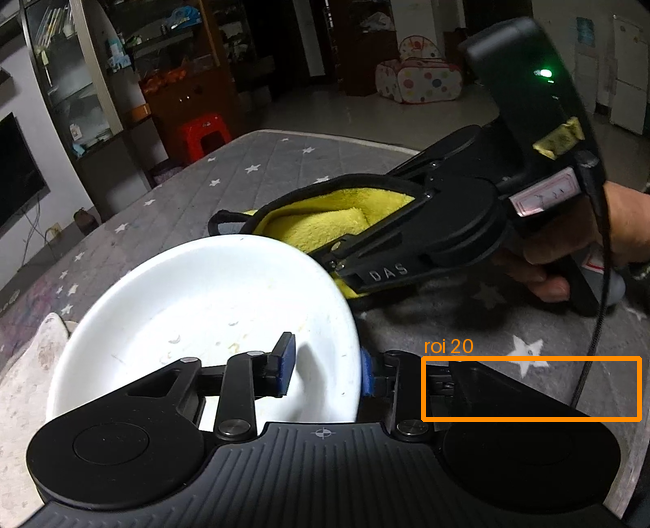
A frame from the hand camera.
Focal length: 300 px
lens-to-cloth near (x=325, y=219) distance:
185 mm
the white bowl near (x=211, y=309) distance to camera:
184 mm
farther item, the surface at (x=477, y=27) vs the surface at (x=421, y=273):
the surface at (x=477, y=27)
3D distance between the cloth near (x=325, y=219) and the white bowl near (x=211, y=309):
92 mm
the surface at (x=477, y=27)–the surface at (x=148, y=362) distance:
4623 mm
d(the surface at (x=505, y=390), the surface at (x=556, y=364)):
105 mm
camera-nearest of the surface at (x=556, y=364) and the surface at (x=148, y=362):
the surface at (x=556, y=364)
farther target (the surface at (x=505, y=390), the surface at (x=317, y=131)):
the surface at (x=317, y=131)
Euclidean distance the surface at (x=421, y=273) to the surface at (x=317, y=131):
2597 mm
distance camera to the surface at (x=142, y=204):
404 mm
